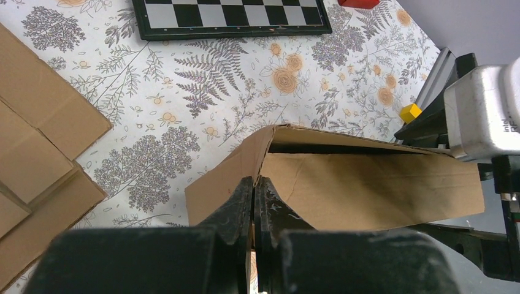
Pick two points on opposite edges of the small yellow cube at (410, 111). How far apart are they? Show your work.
Actual span ≈ 3.5 cm
Edge pixels: (402, 118), (417, 106)
Apparent span = √((417 − 402)² + (118 − 106)²) = 19 px
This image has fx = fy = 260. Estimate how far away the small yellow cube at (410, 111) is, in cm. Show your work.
Distance = focal length × actual span ÷ apparent span = 260 × 3.5 ÷ 19 = 47.9 cm
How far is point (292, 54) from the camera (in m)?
0.448
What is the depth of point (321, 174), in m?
0.182
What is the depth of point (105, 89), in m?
0.329
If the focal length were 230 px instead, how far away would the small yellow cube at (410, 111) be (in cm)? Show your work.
Distance = focal length × actual span ÷ apparent span = 230 × 3.5 ÷ 19 = 42.4 cm
